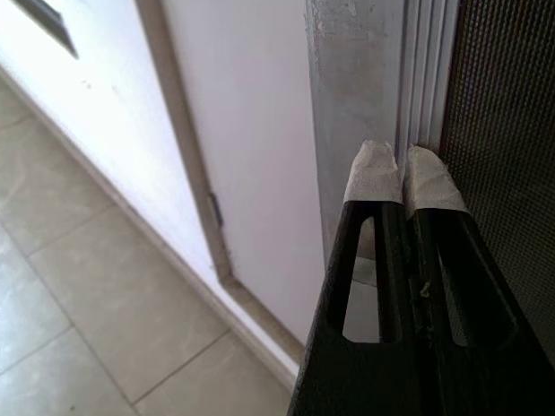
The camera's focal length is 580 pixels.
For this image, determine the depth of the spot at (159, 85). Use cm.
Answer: That's 94.4cm.
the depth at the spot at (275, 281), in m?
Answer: The spot at (275, 281) sits about 1.145m away.
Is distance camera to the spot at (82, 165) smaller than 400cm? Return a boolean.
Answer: true
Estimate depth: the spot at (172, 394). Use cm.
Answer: Roughly 143.9cm.
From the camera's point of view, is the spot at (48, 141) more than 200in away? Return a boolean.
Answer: false
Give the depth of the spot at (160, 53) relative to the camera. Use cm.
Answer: The spot at (160, 53) sits about 90.9cm away.
